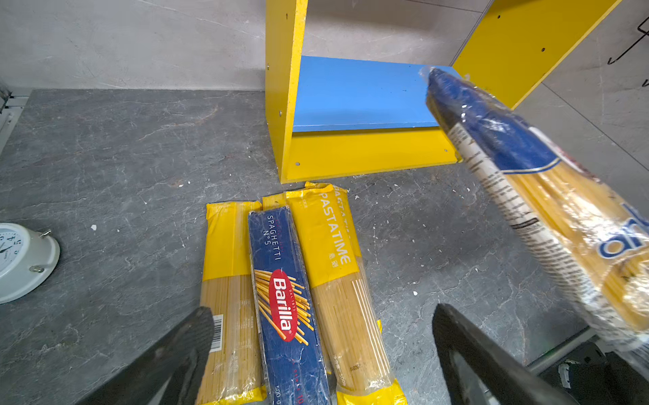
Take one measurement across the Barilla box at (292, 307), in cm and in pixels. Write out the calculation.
Actual size ≈ 7.2 cm
Edge pixels: (257, 313), (312, 304)
Size in the image = √((312 − 257)² + (313 − 304)²) = 56 px
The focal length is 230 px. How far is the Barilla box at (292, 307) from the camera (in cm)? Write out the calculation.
Distance from the camera = focal length × actual size / size in the image = 230 × 7.2 / 56 = 29.6 cm
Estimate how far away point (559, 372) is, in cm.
38.3
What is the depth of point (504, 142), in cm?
16.4
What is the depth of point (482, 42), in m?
0.541
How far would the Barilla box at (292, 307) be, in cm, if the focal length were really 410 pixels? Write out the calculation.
Distance from the camera = focal length × actual size / size in the image = 410 × 7.2 / 56 = 52.7 cm
